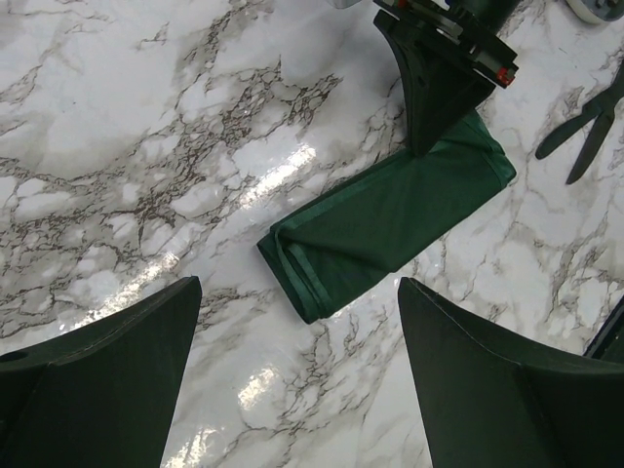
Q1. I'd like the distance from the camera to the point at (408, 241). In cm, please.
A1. 32.4 cm

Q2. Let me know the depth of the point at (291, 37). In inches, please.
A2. 12.9 in

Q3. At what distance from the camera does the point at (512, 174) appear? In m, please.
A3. 0.367 m

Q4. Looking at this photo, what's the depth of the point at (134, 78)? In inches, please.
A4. 11.2 in

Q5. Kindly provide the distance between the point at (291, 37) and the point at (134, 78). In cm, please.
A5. 13.4 cm

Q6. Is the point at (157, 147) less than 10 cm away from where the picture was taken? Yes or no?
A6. no

